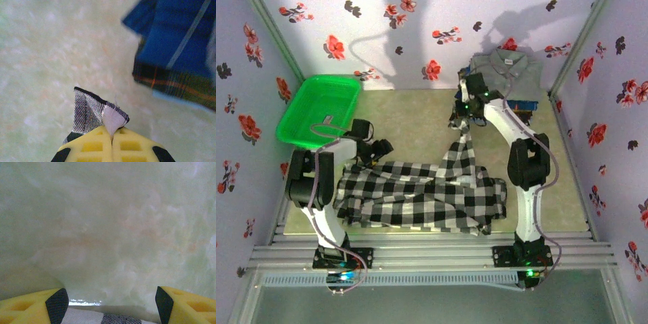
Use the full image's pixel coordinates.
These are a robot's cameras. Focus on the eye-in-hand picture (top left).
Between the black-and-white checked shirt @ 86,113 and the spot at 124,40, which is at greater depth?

spot at 124,40

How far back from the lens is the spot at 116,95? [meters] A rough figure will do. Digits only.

0.23

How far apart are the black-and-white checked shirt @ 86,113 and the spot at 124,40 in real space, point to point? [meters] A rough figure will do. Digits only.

0.17

